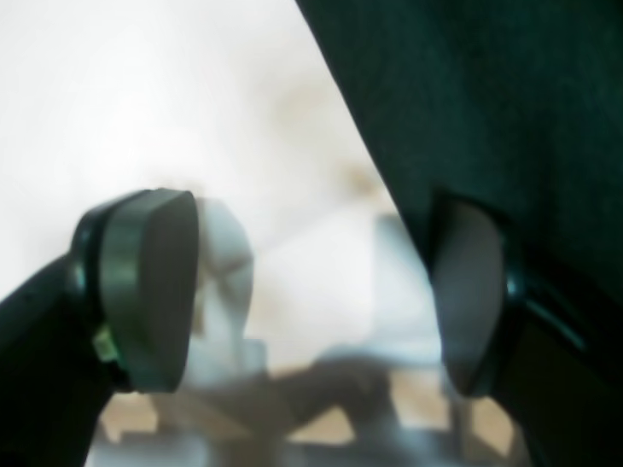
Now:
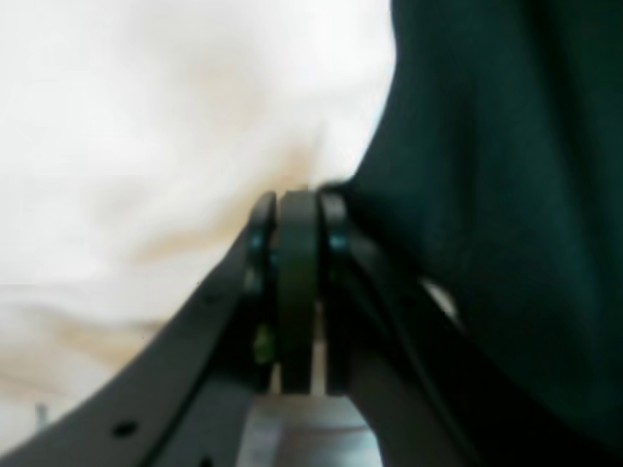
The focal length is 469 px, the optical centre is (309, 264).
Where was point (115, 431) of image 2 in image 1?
on the gripper
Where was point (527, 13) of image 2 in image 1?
[614, 10]
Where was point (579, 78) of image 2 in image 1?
out of view
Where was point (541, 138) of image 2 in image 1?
out of view
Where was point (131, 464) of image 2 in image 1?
on the gripper
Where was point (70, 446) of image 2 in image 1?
on the gripper
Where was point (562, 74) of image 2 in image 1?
out of view
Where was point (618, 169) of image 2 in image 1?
out of view
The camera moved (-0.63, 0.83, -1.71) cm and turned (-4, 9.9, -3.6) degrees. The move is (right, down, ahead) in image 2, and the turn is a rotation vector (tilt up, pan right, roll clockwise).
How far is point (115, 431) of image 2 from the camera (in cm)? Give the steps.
Same point in image 1: it moves with the camera, so can't triangulate
Depth by eye ≈ 5.8 cm
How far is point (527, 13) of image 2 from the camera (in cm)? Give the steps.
Same point in image 1: (614, 10)
Lens distortion: small
Without the rotation = (614, 10) rotated by (4, -9.9, 3.6) degrees = (533, 9)
Shift in x = 533 - 527 = 6 px, too small to triangulate
Depth by eye ≈ 12.2 cm
